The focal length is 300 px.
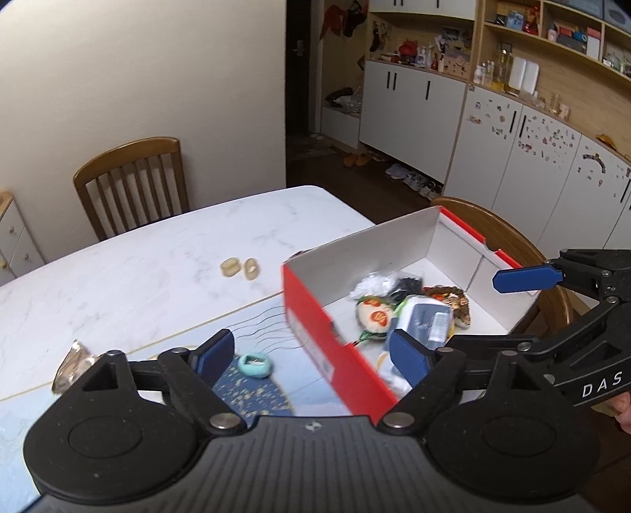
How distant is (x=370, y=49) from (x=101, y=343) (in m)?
2.70

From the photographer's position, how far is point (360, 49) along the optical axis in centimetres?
230.6

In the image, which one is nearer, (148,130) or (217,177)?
(148,130)

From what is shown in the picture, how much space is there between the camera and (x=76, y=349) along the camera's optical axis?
310mm

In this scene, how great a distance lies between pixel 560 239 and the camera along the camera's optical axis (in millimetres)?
1316

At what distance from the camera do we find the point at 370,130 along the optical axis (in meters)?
2.41

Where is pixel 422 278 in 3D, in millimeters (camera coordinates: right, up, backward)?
(170, -23, -436)

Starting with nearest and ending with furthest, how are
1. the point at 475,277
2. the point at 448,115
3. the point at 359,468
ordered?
the point at 359,468, the point at 475,277, the point at 448,115

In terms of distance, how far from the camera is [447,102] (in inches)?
65.79

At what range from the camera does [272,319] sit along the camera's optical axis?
401 mm

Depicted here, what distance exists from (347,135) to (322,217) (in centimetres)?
245.9

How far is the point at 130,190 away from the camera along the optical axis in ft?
3.32

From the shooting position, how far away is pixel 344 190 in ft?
7.38

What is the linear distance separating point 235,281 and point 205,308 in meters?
0.07

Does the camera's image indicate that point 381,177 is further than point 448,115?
Yes

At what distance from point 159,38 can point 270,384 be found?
119.0cm

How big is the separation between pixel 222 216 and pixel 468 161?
1802mm

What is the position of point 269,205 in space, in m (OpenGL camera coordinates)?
(-0.092, 0.124, -0.619)

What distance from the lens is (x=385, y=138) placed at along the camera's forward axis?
2324 millimetres

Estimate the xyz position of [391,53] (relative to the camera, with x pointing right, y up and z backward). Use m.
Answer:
(0.685, 1.832, -2.046)

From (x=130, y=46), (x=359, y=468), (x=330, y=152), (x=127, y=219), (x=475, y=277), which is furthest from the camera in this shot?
(x=330, y=152)

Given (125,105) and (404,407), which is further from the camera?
(125,105)

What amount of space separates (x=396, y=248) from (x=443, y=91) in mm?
1864
